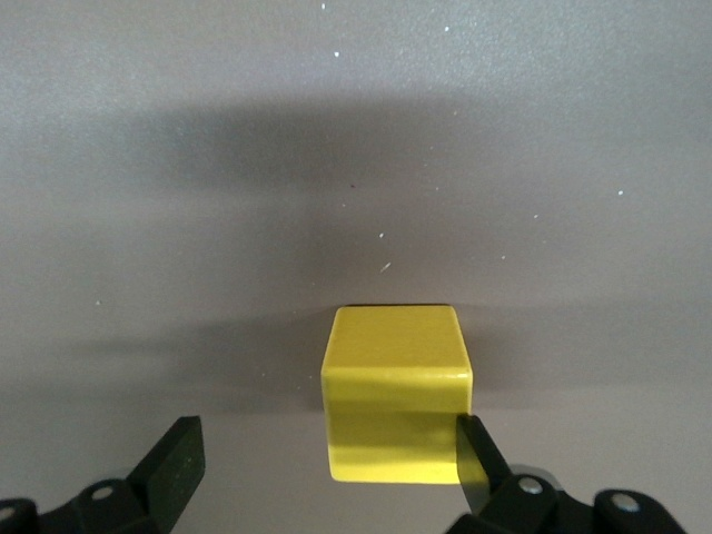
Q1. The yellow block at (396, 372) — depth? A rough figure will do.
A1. about 6 inches

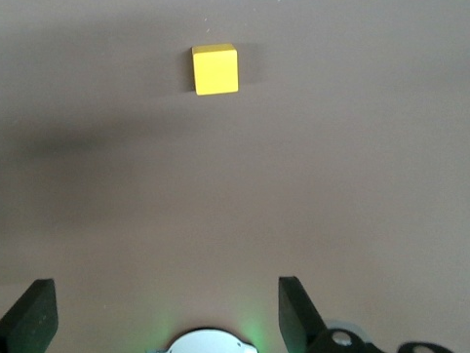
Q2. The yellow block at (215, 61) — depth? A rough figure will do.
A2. about 17 inches

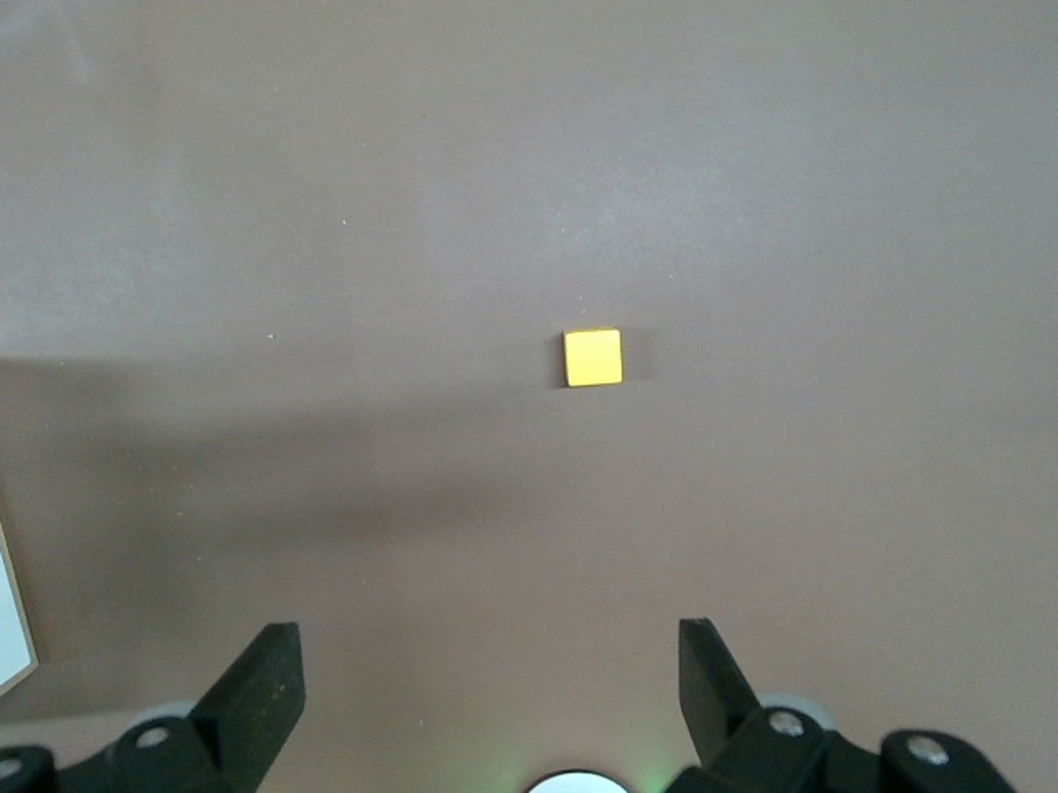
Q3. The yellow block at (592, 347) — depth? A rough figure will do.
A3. about 24 inches

